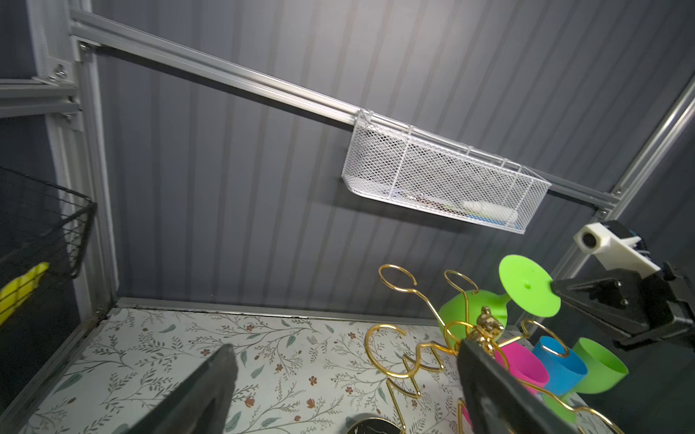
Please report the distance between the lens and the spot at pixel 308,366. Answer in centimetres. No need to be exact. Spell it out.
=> fifty centimetres
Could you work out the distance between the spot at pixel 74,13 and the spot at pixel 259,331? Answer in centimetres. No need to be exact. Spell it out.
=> fifty-six centimetres
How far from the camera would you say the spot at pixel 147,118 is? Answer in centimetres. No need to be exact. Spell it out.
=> forty-one centimetres
